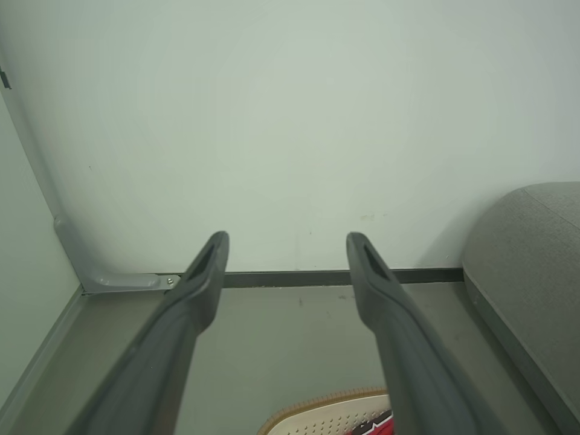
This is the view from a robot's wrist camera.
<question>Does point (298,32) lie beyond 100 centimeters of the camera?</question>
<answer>no</answer>
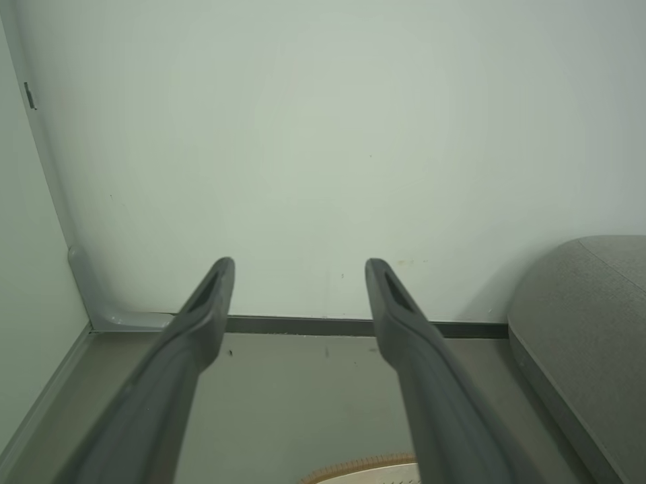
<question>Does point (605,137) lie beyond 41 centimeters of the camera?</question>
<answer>yes</answer>
